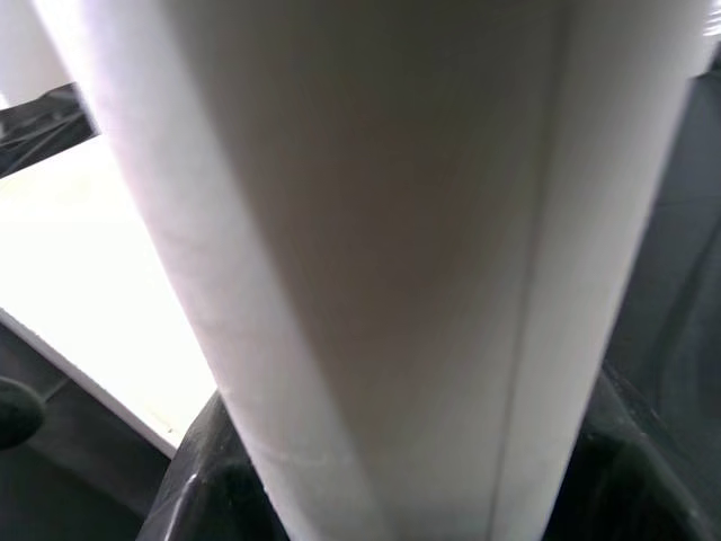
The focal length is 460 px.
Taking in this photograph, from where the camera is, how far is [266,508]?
6.5cm

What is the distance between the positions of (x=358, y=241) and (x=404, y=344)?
0.049 ft

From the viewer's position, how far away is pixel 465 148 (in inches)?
1.77

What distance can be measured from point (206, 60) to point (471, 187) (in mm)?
29

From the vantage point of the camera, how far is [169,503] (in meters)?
0.059

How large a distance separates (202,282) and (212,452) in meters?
0.025

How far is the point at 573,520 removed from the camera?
0.062 m

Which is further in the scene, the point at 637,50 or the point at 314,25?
the point at 637,50

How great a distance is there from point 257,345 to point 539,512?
0.045 metres

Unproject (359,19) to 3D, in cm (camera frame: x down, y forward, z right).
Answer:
(-2.1, 3.9, 0.0)

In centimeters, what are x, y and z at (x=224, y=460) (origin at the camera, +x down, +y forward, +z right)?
(2.7, 6.4, -1.9)

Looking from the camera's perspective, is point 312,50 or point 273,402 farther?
point 273,402

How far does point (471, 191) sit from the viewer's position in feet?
0.154

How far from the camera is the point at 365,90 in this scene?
0.042 metres

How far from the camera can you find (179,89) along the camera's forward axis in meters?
0.046

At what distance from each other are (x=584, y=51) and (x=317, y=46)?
0.029m

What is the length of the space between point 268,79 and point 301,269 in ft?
0.065

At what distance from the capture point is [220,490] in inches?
2.42

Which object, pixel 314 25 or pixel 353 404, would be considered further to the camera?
pixel 353 404

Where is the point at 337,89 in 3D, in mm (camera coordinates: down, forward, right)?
(-16, 42, -2)

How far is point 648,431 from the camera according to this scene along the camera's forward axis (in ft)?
0.200
